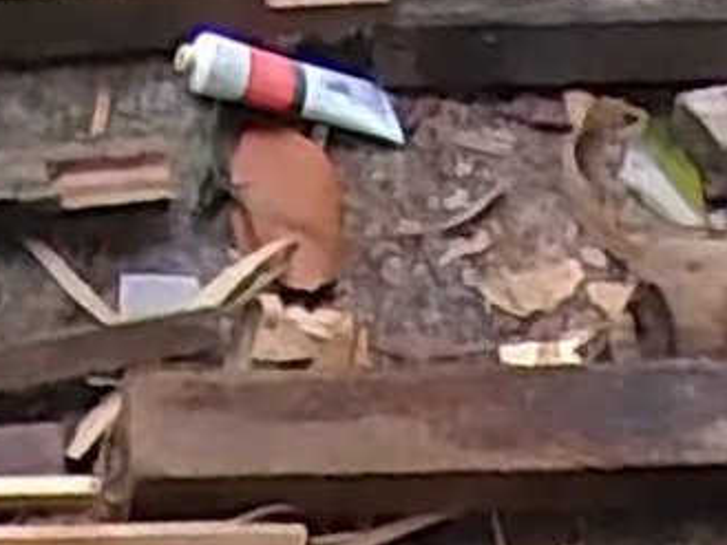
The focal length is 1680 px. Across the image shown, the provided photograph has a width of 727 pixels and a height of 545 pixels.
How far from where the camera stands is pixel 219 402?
738 mm

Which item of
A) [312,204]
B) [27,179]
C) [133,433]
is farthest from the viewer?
[312,204]

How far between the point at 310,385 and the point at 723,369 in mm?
203

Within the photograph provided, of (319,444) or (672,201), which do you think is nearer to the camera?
(319,444)

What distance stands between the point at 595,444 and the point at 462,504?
0.218ft

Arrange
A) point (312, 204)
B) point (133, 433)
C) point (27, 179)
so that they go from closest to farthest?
point (133, 433) < point (27, 179) < point (312, 204)

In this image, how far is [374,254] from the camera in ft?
2.969

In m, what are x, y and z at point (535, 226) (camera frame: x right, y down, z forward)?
(0.096, -0.026, 0.937)

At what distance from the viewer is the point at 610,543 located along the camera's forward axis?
0.800 metres

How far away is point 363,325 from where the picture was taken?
0.881 meters

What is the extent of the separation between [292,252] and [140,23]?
0.162 m

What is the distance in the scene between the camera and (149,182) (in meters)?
0.832

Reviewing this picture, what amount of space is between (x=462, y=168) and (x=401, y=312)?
0.374 ft

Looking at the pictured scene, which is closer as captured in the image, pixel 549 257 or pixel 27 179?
pixel 27 179

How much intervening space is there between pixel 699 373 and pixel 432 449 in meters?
0.144

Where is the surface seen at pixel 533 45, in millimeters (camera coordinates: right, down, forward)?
(100, -134, 986)

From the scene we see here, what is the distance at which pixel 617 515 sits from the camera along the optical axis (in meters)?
0.793

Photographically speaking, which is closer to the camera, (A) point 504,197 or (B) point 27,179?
(B) point 27,179

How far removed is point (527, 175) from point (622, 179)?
0.056 m

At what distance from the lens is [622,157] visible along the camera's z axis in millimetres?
983

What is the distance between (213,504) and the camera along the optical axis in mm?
730

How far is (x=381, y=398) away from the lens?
2.473ft

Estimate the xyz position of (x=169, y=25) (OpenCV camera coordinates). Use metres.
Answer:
(-0.107, -0.136, 0.924)
